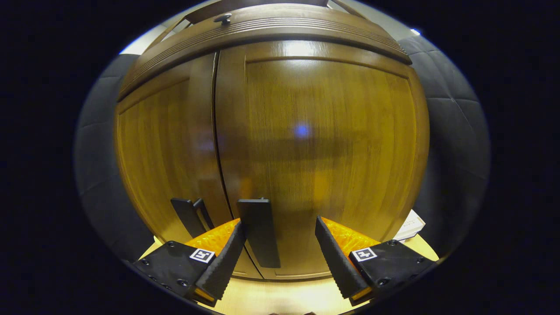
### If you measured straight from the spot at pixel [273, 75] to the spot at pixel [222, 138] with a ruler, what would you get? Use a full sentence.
From the spot at pixel [273, 75] to the spot at pixel [222, 138] it is 88 mm.

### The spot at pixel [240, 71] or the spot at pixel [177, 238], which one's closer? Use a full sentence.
Of the spot at pixel [177, 238] and the spot at pixel [240, 71], the shallower in depth is the spot at pixel [240, 71].

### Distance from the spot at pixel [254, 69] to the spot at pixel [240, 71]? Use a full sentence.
The distance from the spot at pixel [240, 71] to the spot at pixel [254, 69] is 15 mm.

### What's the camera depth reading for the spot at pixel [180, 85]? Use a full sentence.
In this image, the depth of the spot at pixel [180, 85] is roughly 111 mm.

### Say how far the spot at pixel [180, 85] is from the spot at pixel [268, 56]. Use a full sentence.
The segment joining the spot at pixel [180, 85] and the spot at pixel [268, 56] has a length of 109 mm.

